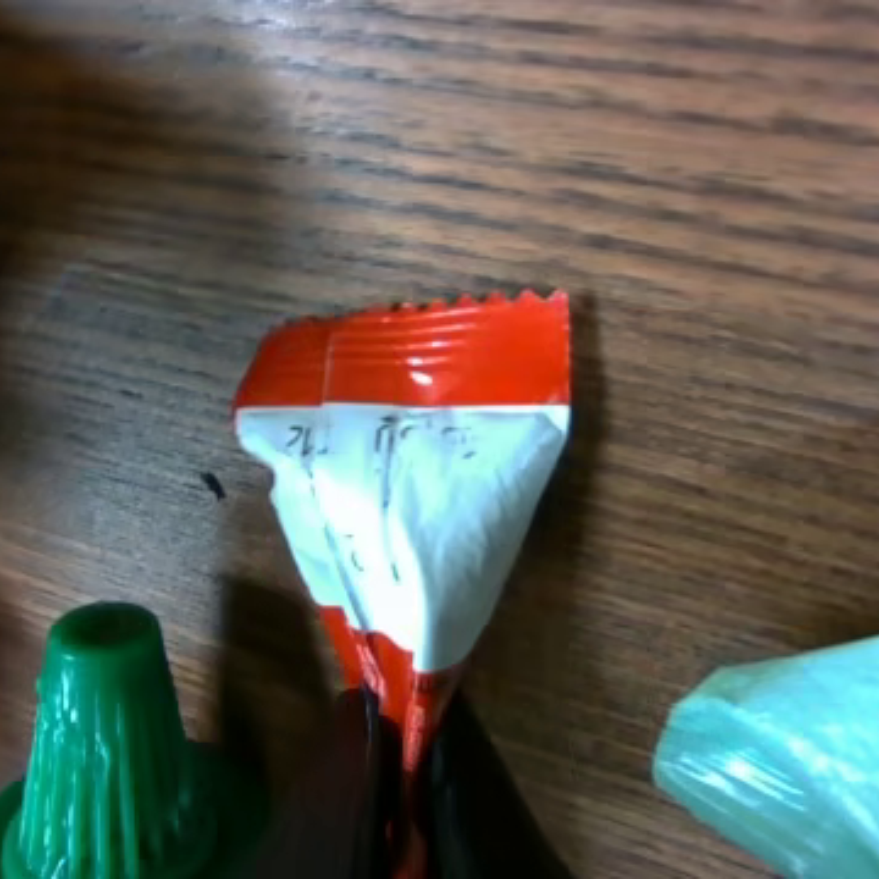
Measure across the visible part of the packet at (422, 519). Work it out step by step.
Physical size: about 3.9 cm
Opposite edges: (395, 307), (446, 705)
Size in the image = sqrt((446 - 395)^2 + (705 - 307)^2) = 401 px
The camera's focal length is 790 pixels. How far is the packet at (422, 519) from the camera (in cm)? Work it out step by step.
Distance from the camera = focal length * physical size / size in the image = 790 * 3.9 / 401 = 7.7 cm
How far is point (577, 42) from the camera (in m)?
0.065
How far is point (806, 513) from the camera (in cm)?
7.2
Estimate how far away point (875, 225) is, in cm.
6.2
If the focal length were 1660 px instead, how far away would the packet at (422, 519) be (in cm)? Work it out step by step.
Distance from the camera = focal length * physical size / size in the image = 1660 * 3.9 / 401 = 16.1 cm
